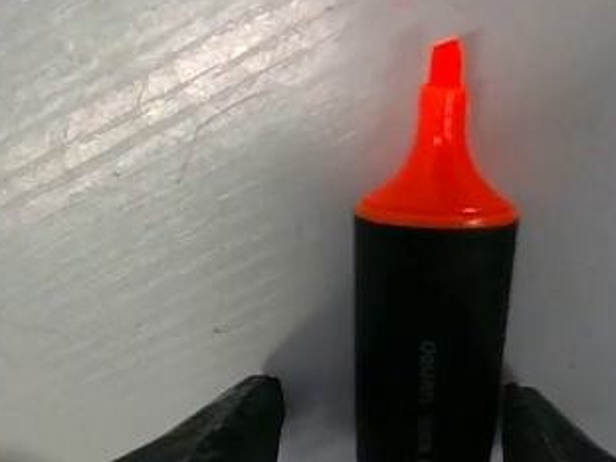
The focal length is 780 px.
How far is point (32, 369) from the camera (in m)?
0.149
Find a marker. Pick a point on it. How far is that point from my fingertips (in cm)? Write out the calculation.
Where the fingertips would meet: at (386, 399), depth ≈ 14.9 cm
Marker: at (438, 227), depth ≈ 12.2 cm
Ahead = object depth - fingertip depth = 12.2 - 14.9 = -2.7 cm
Right of the fingertips ≈ 0.9 cm
Down from the fingertips ≈ -3.0 cm
Straight-line distance = sqrt(ahead^2 + right^2 + down^2) = sqrt((-2.7)^2 + 0.9^2 + (-3.0)^2) = 4.1 cm
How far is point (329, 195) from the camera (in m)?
0.137
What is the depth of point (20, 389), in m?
0.150
